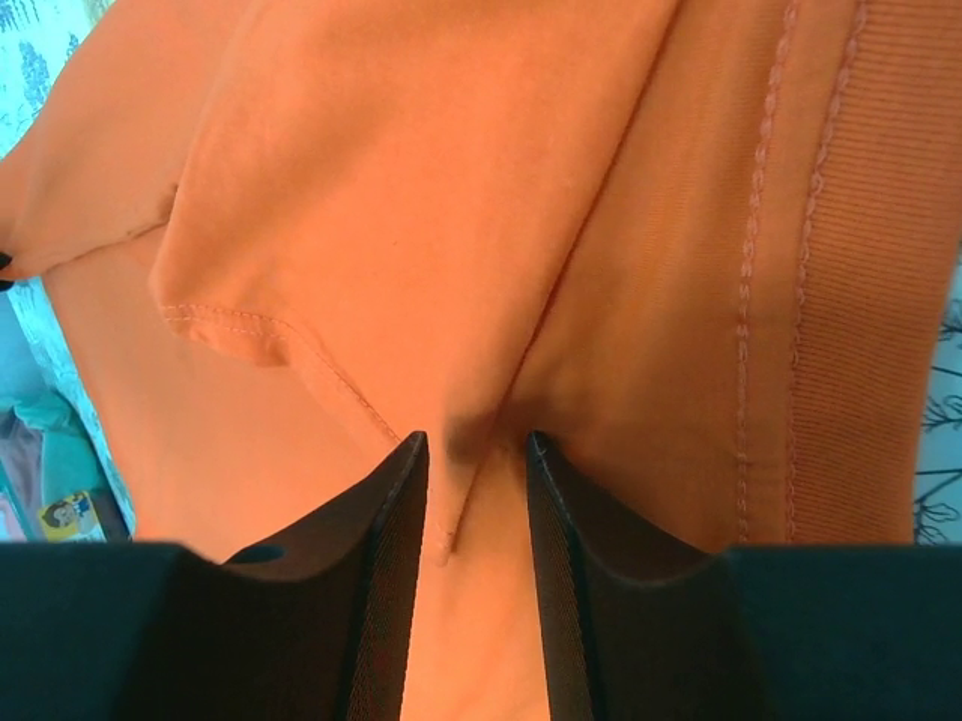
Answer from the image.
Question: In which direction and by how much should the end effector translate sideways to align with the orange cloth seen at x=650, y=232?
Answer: From here, 3 cm right.

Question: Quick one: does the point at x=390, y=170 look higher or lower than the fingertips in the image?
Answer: The point at x=390, y=170 is higher in the image.

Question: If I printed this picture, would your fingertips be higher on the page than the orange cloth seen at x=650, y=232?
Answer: No.

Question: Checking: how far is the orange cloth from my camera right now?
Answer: About 11 cm from the camera.

